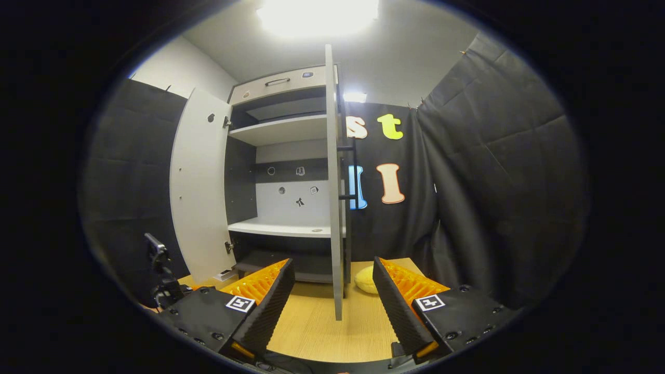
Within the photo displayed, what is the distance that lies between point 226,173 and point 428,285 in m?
0.79

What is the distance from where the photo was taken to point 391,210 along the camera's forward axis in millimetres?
1040

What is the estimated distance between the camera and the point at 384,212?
103.9 centimetres

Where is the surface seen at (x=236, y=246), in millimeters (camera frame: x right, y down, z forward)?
(-467, 307, 657)

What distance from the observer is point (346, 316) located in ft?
1.47

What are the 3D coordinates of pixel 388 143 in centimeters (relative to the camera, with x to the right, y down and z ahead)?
(39.1, -37.8, 108.7)

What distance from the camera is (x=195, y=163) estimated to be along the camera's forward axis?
1.473 feet

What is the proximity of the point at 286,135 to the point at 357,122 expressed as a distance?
592mm

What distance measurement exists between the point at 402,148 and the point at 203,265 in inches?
53.63

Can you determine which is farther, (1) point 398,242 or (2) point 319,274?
(1) point 398,242

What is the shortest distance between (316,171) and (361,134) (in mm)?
489

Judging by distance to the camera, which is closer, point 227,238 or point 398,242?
point 227,238

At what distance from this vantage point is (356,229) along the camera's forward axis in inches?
40.91

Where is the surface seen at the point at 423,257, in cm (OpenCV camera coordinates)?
(65.8, 55.4, 99.5)

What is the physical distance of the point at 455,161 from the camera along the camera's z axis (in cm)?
76.8

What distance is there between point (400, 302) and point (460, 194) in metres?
0.99

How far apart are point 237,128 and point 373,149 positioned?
851mm

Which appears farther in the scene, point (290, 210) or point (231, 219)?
point (290, 210)

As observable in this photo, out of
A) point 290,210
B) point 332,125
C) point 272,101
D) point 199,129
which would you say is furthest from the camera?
point 290,210

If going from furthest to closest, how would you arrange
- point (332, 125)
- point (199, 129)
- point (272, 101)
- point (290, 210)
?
point (290, 210) > point (272, 101) > point (199, 129) > point (332, 125)

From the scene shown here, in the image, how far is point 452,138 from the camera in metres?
0.75

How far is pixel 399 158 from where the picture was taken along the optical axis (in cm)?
107.4

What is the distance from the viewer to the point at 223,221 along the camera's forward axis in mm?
604
